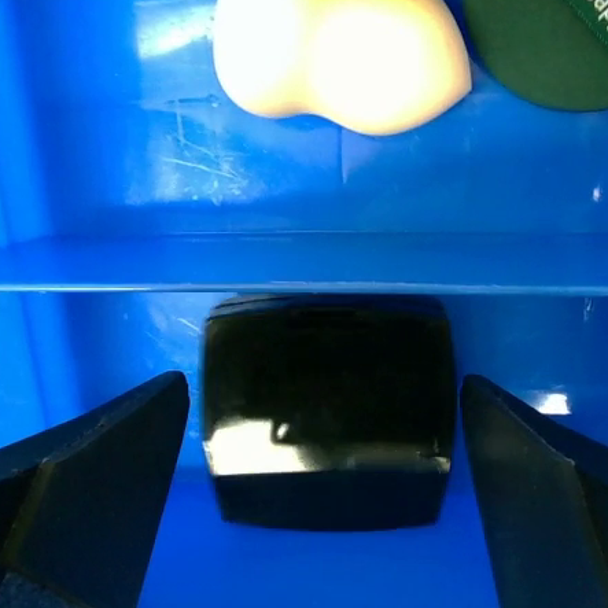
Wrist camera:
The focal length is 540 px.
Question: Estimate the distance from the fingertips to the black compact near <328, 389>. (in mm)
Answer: roughly 15 mm

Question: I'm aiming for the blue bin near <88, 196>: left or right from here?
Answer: left

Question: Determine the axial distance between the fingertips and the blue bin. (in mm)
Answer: roughly 44 mm

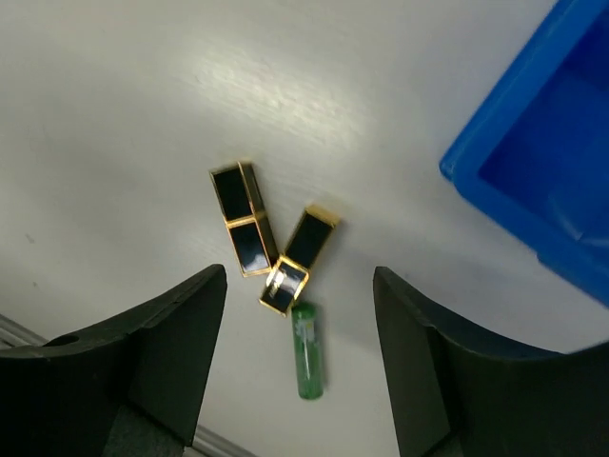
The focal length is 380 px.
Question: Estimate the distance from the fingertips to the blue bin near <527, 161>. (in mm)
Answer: roughly 165 mm

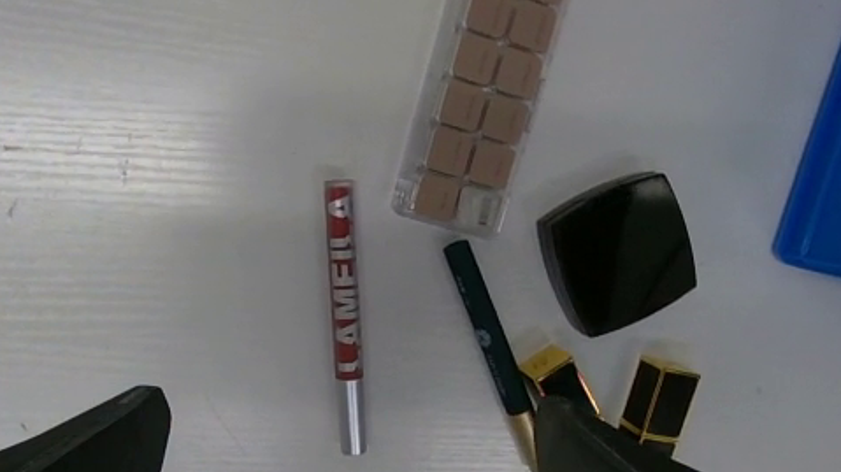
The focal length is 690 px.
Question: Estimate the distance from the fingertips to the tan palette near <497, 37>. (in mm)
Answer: roughly 220 mm

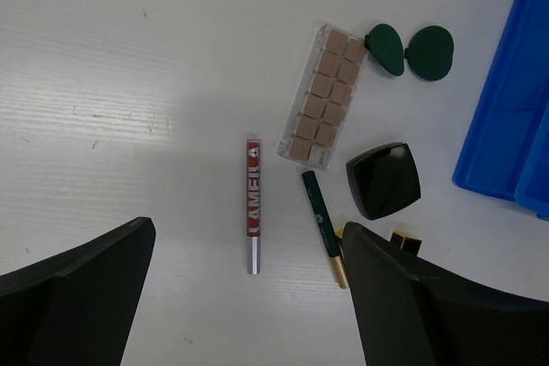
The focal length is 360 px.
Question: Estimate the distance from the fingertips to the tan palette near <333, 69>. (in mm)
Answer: roughly 234 mm

